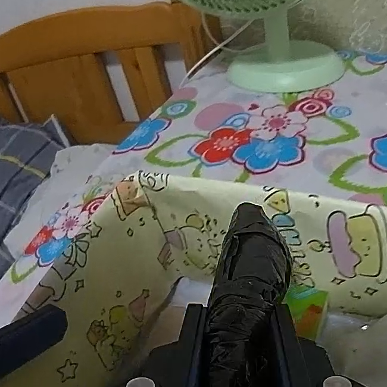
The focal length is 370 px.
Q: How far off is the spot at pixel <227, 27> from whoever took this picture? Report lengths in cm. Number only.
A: 63.2
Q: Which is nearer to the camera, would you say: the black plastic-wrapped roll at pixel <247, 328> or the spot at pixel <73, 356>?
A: black plastic-wrapped roll at pixel <247, 328>
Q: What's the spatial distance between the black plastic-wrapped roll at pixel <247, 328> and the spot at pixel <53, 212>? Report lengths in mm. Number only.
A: 454
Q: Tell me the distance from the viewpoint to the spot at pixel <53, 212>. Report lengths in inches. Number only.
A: 19.6
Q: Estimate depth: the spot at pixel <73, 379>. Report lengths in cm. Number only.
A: 16.9
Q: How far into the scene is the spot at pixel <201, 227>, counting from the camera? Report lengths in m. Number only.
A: 0.208
